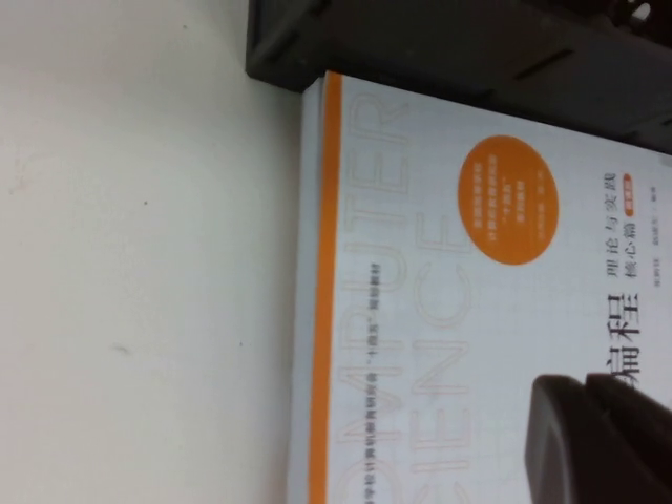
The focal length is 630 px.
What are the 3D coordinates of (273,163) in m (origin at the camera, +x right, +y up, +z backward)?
(-0.025, 0.041, -0.266)

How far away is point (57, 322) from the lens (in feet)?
0.723

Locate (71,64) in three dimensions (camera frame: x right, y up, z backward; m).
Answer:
(-0.095, 0.071, -0.232)

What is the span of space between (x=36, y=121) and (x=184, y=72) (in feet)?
0.196

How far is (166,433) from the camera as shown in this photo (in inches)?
8.98

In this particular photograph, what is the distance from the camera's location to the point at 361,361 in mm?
223

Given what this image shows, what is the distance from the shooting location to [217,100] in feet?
0.853

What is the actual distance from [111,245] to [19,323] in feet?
0.133

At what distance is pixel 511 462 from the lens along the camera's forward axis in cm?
24.6

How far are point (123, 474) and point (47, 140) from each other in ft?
0.393

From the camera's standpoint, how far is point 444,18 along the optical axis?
0.192 meters

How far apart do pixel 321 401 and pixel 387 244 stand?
62 millimetres

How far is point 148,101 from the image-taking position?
0.802ft

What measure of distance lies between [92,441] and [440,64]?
0.580ft

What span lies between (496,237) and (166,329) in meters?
0.134

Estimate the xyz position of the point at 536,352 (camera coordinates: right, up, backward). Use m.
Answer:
(0.083, -0.037, -0.259)

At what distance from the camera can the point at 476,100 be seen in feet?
0.820

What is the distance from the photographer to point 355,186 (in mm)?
230
